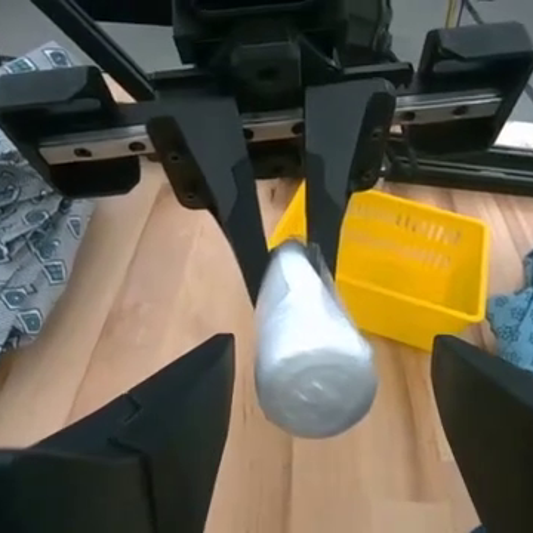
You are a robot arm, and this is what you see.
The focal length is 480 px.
(1) The small yellow basket located at <413, 246> is fixed in place; which horizontal direction should the white roll be shifted to reach it?
Solution: Right.
(2) Will the fingertips go beyond the small yellow basket located at <413, 246> if the gripper is pushed forward 50 cm? True or false?
Solution: True.
(3) The white roll stays where it is. Does the small yellow basket located at <413, 246> need to move up or down in the image to get there?
Solution: Down.
(4) If the robot picked up the white roll and set it down at the small yellow basket located at <413, 246>, would the object move farther from the camera or closer to the camera?
Solution: Farther.
